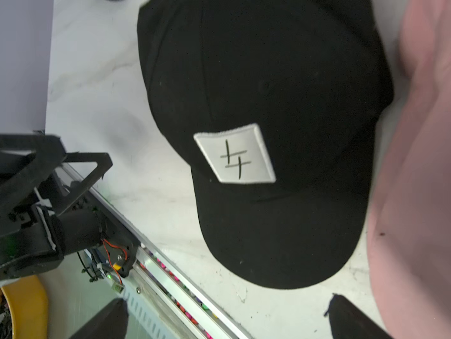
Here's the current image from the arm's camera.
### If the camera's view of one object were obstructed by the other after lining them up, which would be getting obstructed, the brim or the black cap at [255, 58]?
the brim

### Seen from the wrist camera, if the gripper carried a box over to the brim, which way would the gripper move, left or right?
right

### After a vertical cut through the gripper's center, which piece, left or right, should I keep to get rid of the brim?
left

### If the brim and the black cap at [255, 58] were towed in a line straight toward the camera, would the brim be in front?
no

